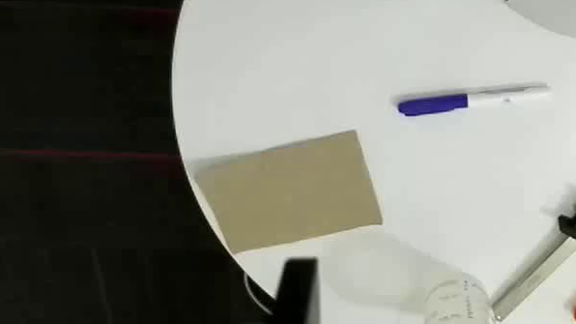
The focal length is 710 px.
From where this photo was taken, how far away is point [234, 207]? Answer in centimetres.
approximately 71.2 cm
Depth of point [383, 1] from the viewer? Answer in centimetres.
approximately 60.6 cm
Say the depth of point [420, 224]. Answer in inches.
approximately 27.9 in
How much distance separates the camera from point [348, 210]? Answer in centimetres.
approximately 70.5 cm
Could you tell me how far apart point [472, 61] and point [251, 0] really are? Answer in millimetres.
approximately 198 mm
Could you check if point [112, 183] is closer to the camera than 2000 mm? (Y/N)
Y
